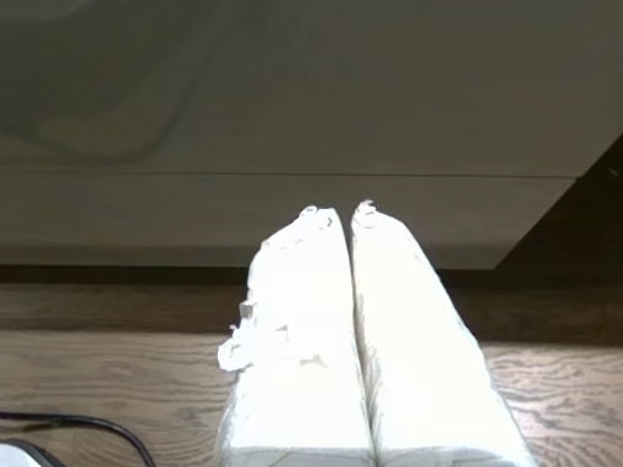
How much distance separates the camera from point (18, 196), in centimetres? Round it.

65 centimetres

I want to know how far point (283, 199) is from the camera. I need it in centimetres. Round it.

64 centimetres

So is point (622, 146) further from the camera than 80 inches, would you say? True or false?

False

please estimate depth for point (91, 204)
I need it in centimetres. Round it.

67 centimetres

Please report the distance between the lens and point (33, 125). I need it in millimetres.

511 millimetres

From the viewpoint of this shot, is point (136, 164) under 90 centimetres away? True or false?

True

